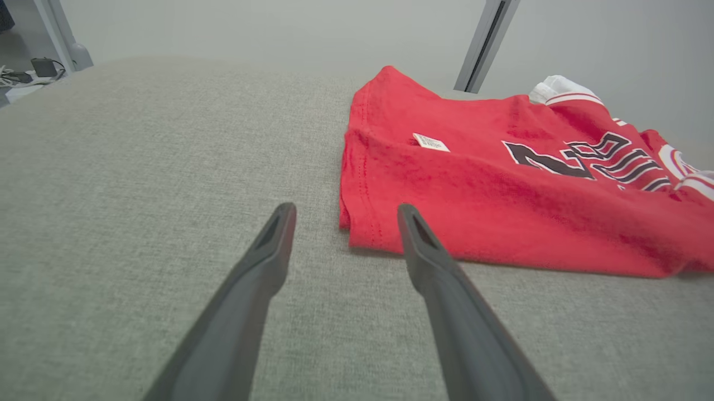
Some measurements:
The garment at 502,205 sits 17.9 cm from the camera.
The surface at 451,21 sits 59.2 cm from the camera.
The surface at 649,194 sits 20.2 cm from the camera.
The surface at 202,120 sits 23.5 cm from the camera.
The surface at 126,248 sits 14.1 cm from the camera.
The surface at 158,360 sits 11.0 cm from the camera.
